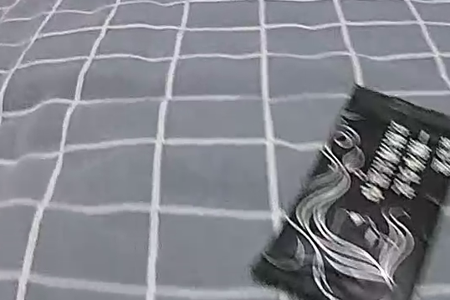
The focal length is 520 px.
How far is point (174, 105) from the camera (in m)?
0.247
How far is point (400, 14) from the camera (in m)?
0.322
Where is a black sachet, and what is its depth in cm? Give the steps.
Position in the image: (362, 214)
Endpoints: (307, 175), (434, 240)
Apparent size = √((434 − 307)² + (240 − 175)²) = 143 px
True size ≈ 5.9 cm
Distance from the camera = focal length × true size / apparent size = 520 × 5.9 / 143 = 21.5 cm
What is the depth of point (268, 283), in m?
0.187
